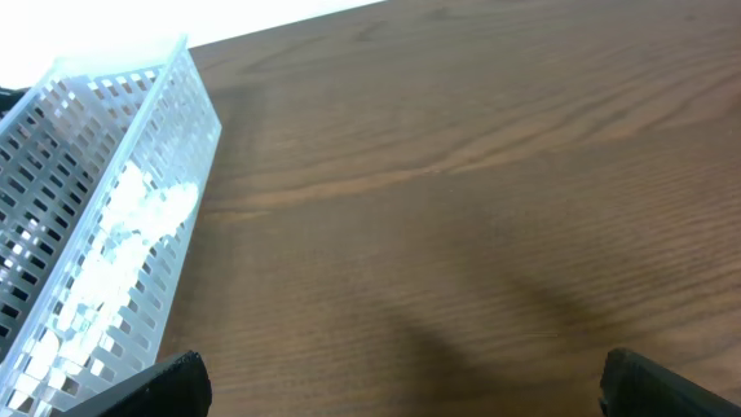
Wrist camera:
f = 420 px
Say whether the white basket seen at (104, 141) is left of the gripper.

Yes.

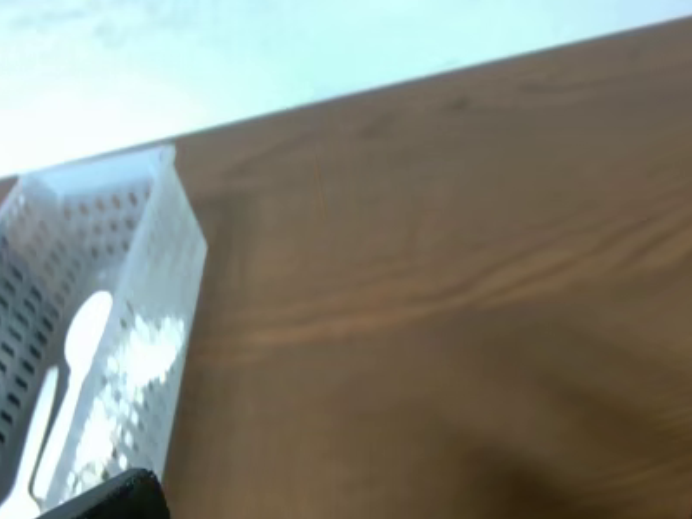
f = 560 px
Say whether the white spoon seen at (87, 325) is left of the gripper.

Yes.

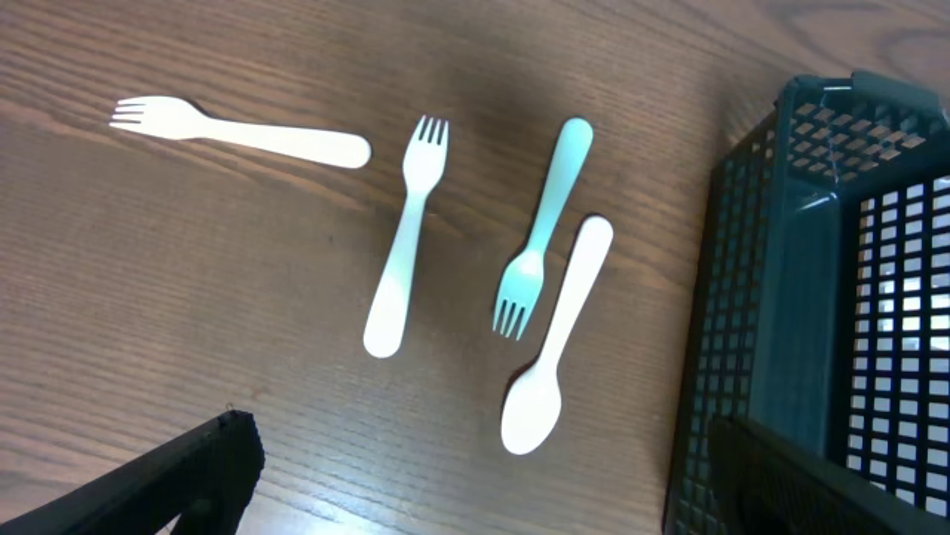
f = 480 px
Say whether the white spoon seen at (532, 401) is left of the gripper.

No.

